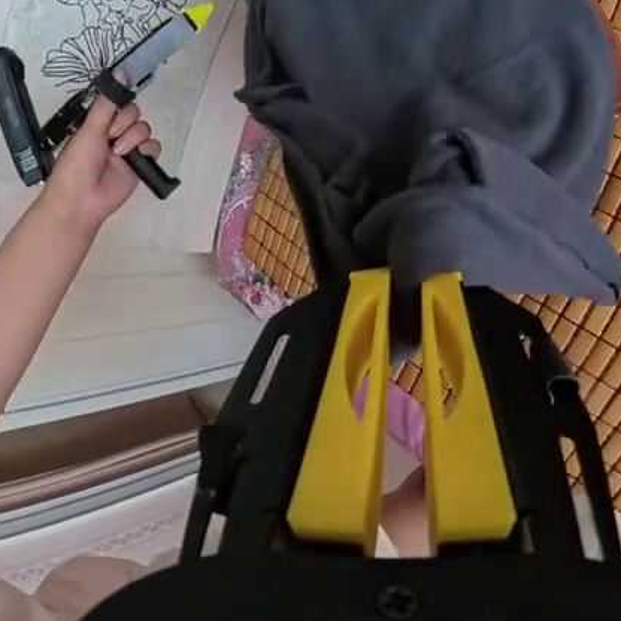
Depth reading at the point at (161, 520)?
approx. 43.9 inches
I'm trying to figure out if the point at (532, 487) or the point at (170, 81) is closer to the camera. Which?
the point at (532, 487)
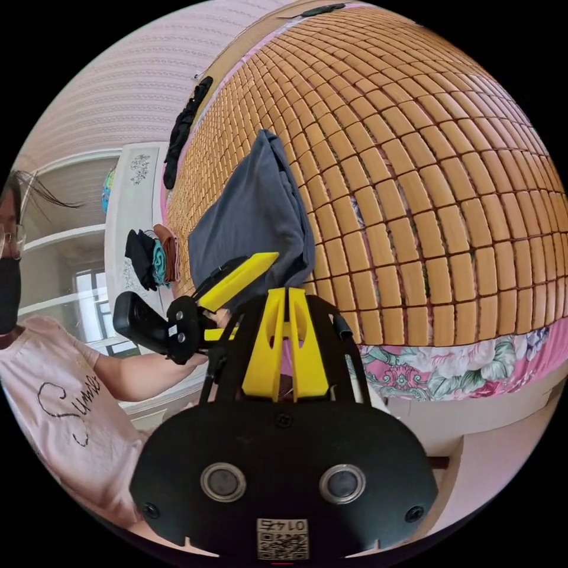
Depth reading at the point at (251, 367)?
approx. 2.6 inches
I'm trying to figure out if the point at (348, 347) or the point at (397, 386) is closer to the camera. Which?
the point at (348, 347)
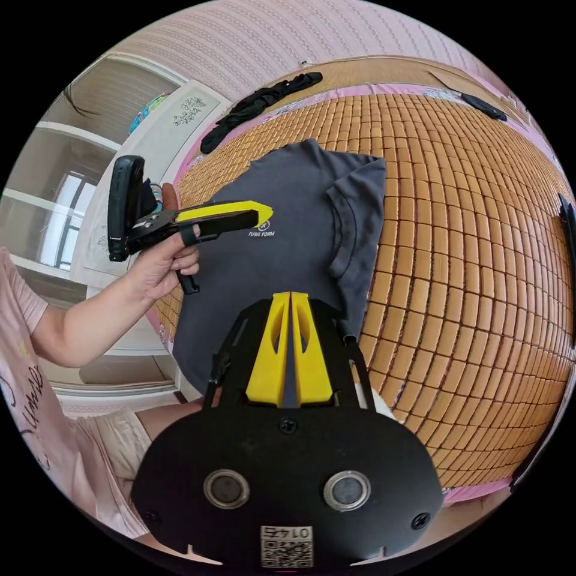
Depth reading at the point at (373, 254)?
approx. 6.7 inches
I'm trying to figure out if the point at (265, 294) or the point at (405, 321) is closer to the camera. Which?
the point at (405, 321)
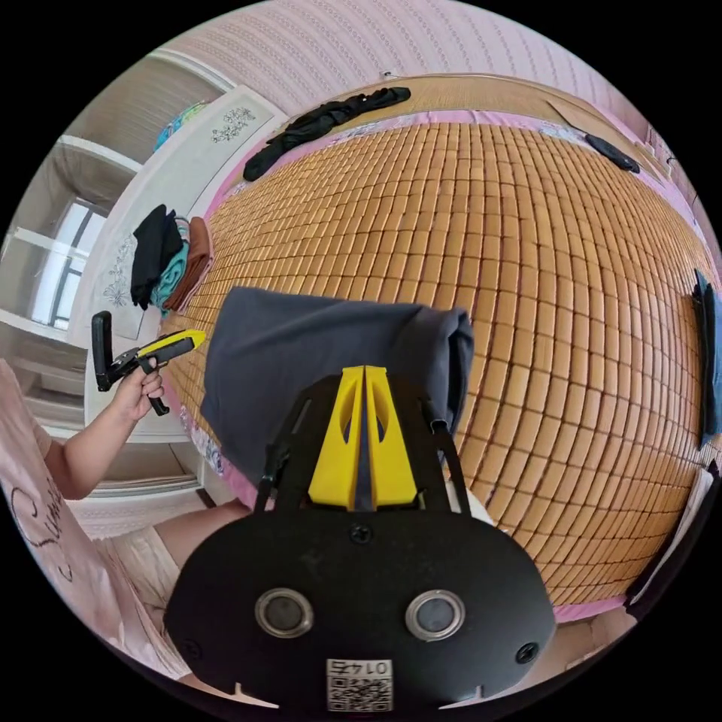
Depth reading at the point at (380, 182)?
approx. 9.9 inches
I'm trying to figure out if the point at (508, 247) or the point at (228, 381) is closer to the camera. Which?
the point at (508, 247)
